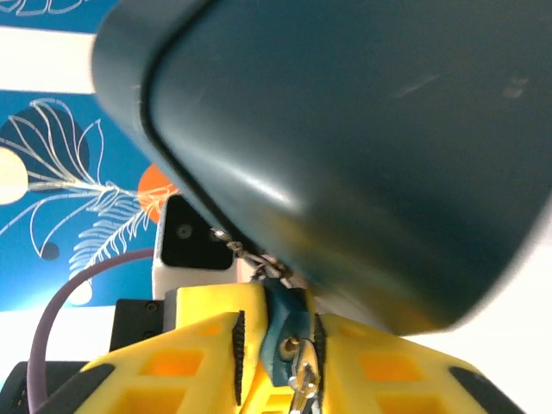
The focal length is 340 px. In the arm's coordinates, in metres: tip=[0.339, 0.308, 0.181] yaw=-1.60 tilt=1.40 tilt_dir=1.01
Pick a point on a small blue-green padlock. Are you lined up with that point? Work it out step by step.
Small blue-green padlock: pixel (289, 331)
Going straight down, the gripper lands at: (287, 327)
Offset right in the picture ≈ -0.005 m
Offset up in the picture ≈ -0.002 m
Picture right, in the arm's axes = (cos(yaw), sin(yaw)) = (cos(-1.60), sin(-1.60)) = (-0.029, -1.000)
Picture up, in the arm's axes = (-sin(yaw), cos(yaw)) = (1.000, -0.029)
Move = offset right × picture right + offset up × picture up = -0.005 × (-0.029, -1.000) + (-0.002) × (1.000, -0.029) = (-0.002, 0.005) m
New position = tip + move = (0.339, 0.308) + (-0.002, 0.005) = (0.337, 0.313) m
Length of the move = √((-0.002)² + 0.005²) = 0.005 m
Lined up (within 0.02 m)? 0.005 < 0.02, so yes
